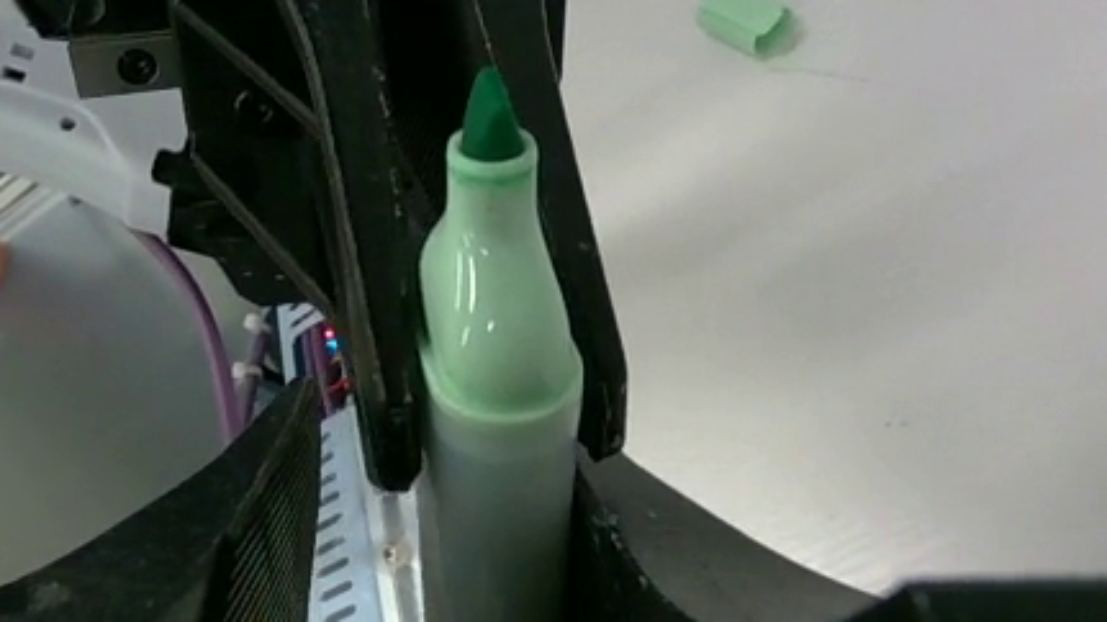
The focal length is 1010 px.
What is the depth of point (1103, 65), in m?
0.34
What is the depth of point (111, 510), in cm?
56.1
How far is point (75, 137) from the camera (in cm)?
37.0
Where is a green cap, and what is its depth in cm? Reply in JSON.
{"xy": [746, 19], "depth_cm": 42.7}
